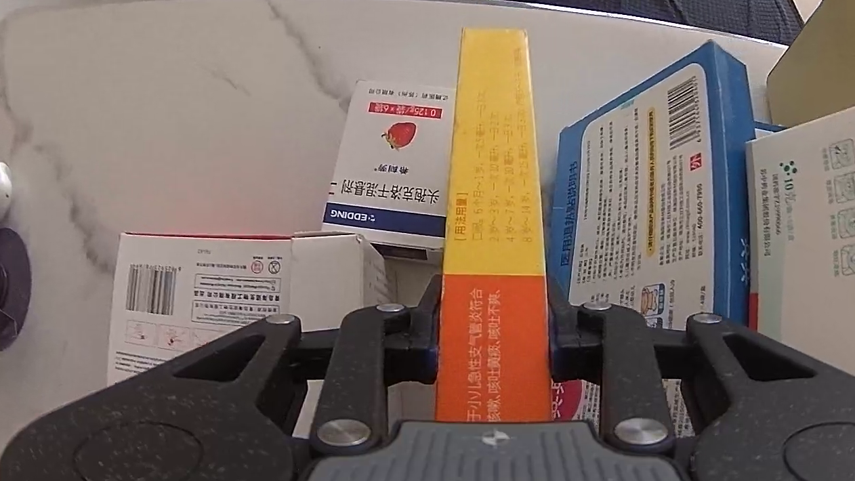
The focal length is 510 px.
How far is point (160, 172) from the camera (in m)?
0.259
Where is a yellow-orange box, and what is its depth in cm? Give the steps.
Pixel: (494, 185)
Edge pixels: (446, 224), (543, 226)
Apparent span = √((543 − 446)² + (226 − 224)²) = 97 px
True span ≈ 2.3 cm
Distance from the camera = focal length × true span / apparent span = 510 × 2.3 / 97 = 12.1 cm
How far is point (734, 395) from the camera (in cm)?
6.2
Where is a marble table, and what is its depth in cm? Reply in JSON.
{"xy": [151, 76], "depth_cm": 28.6}
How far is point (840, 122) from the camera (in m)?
0.133
